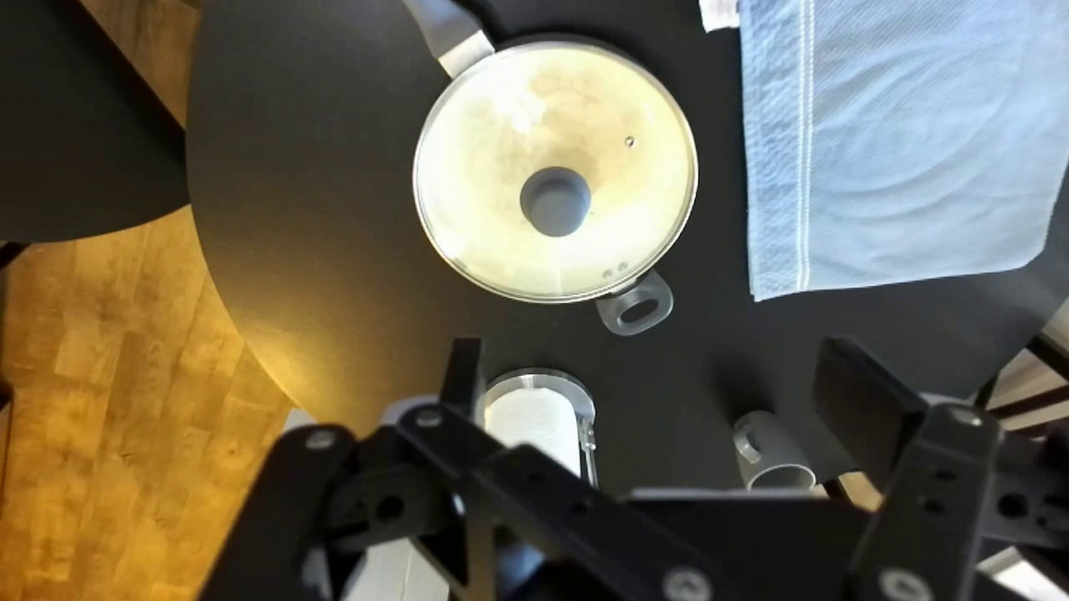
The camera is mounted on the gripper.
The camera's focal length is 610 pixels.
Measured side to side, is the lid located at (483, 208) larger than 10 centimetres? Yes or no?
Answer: Yes.
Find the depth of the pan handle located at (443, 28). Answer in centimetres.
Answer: Roughly 53.0 centimetres.
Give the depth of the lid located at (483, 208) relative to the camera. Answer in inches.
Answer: Roughly 25.6 inches.
